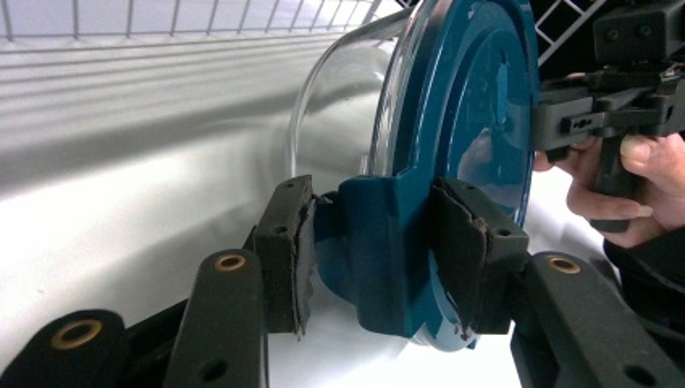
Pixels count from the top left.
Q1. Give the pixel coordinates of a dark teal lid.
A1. (469, 122)

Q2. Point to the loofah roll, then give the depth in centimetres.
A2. no loofah roll in view

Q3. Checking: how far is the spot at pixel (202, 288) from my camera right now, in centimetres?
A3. 6.0

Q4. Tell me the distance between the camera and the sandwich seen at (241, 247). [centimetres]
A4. no sandwich in view

